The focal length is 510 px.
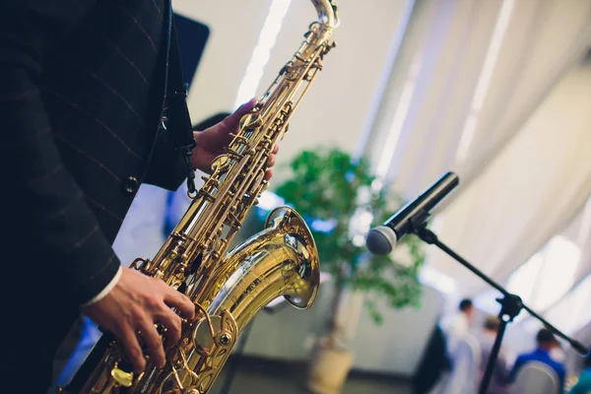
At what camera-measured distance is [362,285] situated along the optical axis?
4.37 m

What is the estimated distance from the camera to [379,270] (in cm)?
446

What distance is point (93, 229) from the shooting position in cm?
93

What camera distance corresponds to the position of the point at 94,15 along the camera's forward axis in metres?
1.04

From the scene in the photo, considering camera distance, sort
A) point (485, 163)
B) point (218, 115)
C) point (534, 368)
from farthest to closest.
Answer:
1. point (485, 163)
2. point (534, 368)
3. point (218, 115)

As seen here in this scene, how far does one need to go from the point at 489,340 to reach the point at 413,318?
1068 mm

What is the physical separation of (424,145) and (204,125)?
3969mm

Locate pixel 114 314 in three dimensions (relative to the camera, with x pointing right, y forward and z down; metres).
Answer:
(-0.34, 0.95, 0.22)

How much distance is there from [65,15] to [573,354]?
21.0 ft

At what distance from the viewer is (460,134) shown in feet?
18.0

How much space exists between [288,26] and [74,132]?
3766 mm

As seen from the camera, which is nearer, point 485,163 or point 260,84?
point 260,84

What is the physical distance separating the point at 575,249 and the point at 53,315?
19.1 feet

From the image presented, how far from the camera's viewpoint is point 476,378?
13.9 ft

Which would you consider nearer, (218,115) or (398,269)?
(218,115)

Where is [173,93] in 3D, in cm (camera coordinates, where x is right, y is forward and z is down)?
(-32, 133, -27)

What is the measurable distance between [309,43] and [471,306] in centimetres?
397

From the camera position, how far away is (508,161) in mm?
5734

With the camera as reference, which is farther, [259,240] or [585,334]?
[585,334]

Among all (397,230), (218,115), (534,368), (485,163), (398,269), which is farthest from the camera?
(485,163)

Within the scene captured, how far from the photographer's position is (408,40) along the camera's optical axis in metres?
5.56

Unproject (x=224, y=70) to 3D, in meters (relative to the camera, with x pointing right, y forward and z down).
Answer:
(-0.59, 4.23, -1.05)

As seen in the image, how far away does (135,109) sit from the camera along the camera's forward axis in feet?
3.65
